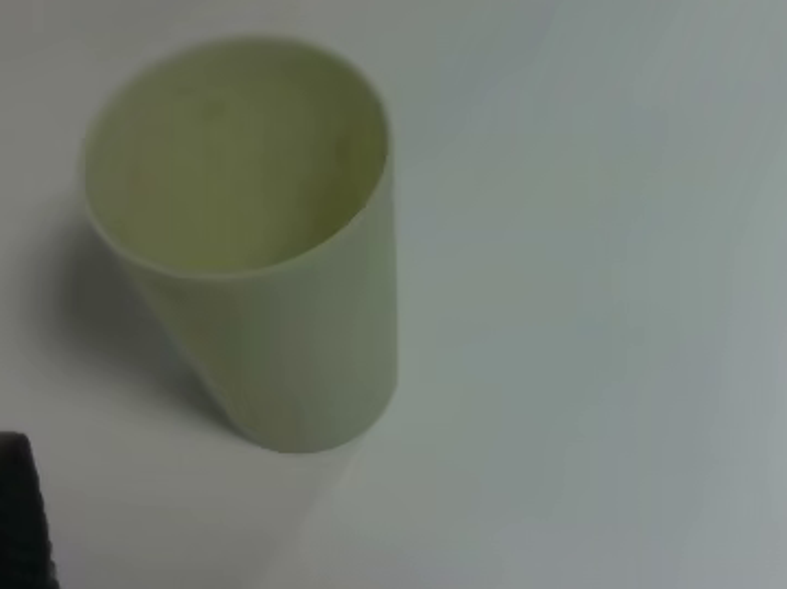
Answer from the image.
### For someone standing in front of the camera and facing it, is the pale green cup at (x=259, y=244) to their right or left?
right

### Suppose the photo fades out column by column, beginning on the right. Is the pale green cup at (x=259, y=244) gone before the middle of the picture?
no

